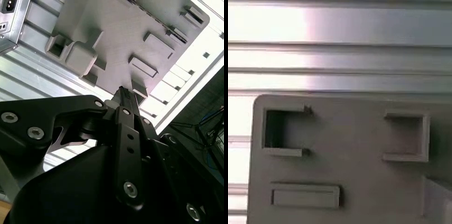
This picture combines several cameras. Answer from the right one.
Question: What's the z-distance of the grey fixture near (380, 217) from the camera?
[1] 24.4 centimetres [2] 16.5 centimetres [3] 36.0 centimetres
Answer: 3

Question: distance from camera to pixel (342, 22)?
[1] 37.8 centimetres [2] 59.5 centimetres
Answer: 1

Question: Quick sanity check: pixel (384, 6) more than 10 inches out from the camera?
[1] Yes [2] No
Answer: 1

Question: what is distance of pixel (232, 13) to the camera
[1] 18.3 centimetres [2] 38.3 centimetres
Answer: 2

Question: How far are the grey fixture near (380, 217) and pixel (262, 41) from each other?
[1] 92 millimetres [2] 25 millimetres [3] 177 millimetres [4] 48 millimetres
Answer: 3

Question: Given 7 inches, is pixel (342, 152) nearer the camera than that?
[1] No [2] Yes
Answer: 1

